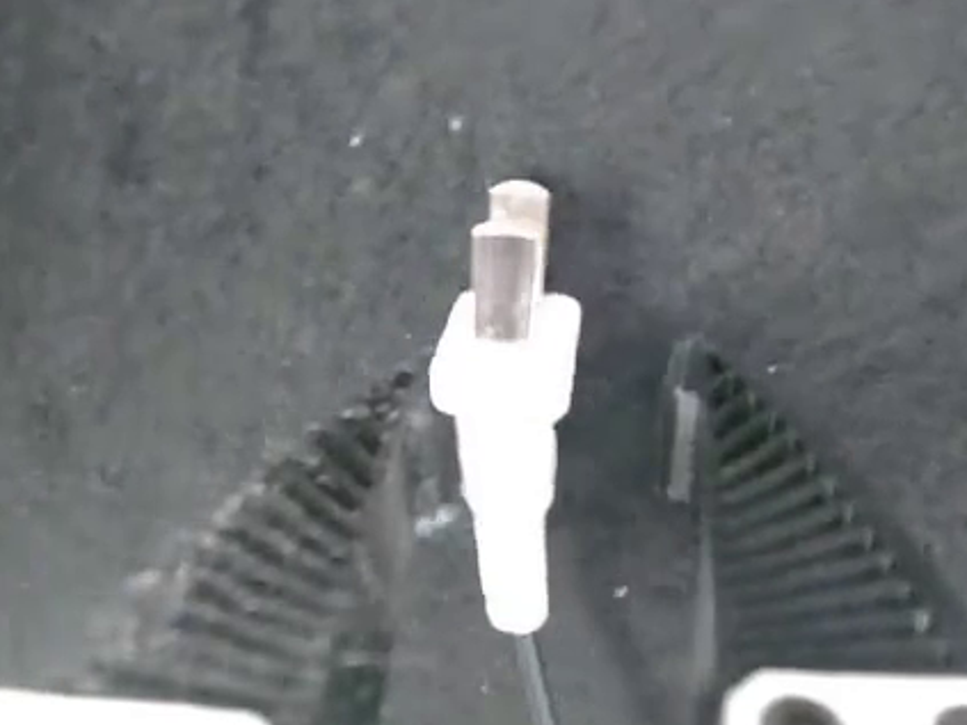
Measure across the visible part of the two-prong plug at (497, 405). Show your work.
Real size ≈ 4.6 cm
Opposite edges: (479, 573), (523, 182)
Size in the image = √((523 - 479)² + (573 - 182)²) = 393 px
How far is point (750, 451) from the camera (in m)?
0.105
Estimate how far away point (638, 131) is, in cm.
11.4
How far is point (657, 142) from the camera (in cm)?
11.4
